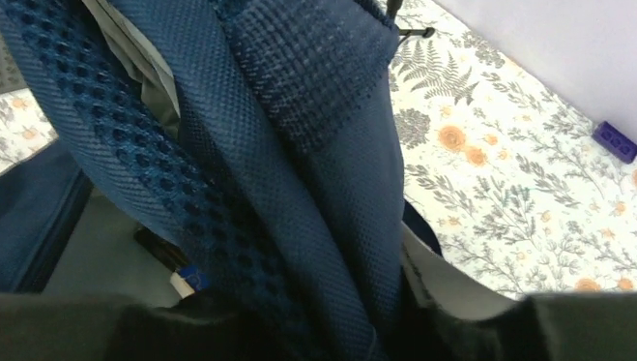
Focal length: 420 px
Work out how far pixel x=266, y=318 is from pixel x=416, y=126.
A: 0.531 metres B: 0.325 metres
A
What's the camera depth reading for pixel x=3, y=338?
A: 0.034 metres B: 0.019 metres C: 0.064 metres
A
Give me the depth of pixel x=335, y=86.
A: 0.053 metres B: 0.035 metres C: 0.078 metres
C
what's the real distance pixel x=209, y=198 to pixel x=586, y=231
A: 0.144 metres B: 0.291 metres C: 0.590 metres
C
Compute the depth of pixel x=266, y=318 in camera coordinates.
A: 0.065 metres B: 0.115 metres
A
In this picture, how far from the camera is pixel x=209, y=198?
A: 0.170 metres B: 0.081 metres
B
